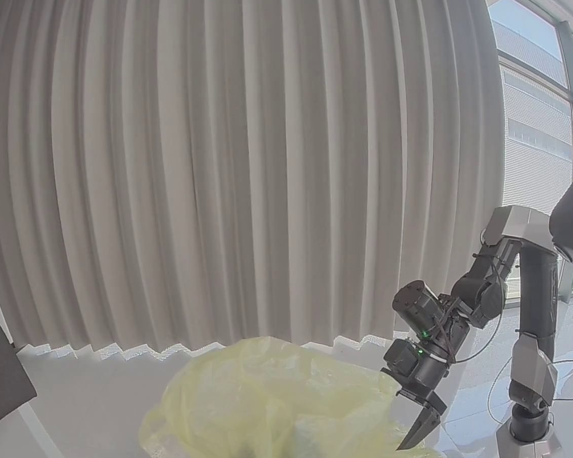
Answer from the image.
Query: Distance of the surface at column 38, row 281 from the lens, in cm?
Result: 119.8 centimetres
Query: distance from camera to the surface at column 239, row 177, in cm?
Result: 131.2 centimetres
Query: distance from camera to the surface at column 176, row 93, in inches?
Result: 48.5 inches
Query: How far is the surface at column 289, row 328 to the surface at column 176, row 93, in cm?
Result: 139.3 centimetres
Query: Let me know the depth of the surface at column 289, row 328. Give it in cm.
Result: 139.1 centimetres
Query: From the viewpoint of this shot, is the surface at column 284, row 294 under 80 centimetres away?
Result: Nope
